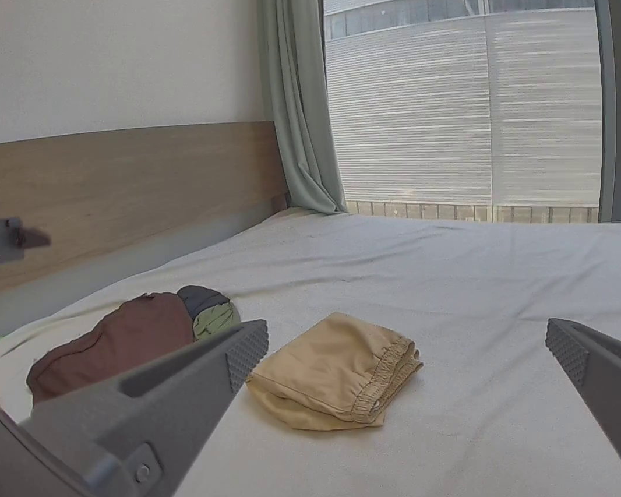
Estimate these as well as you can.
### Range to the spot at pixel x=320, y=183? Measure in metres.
1.517 metres from the camera.

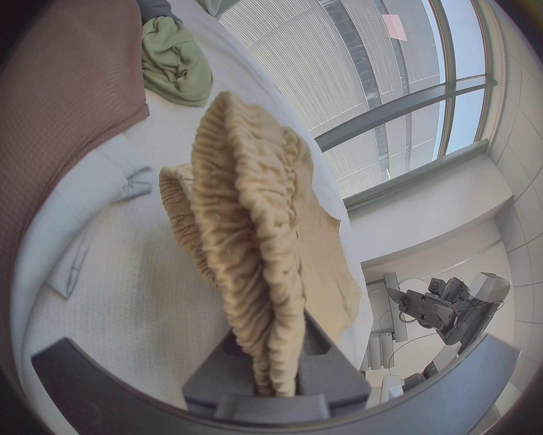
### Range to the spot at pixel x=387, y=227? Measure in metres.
1.650 metres from the camera.

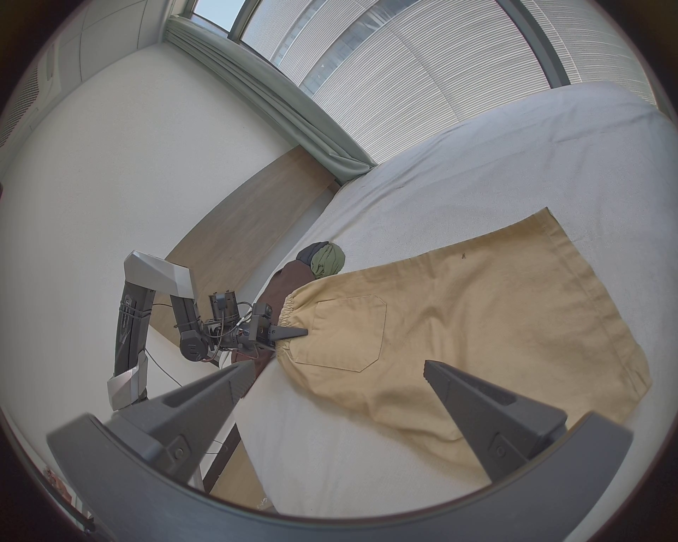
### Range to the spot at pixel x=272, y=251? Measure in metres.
1.023 metres from the camera.

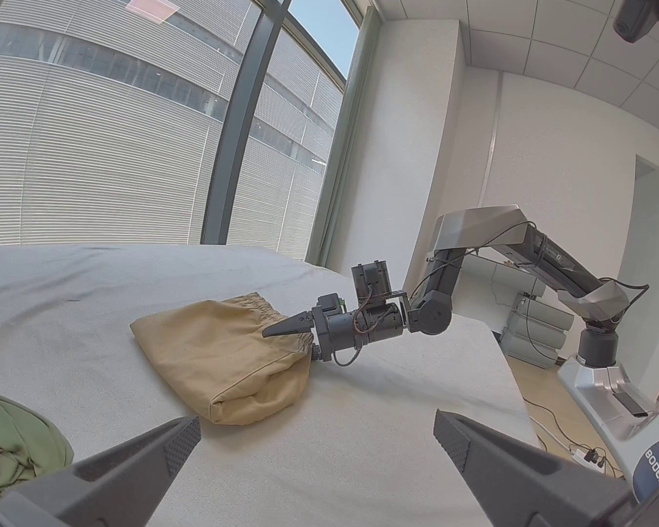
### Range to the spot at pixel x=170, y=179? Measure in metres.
1.159 metres from the camera.

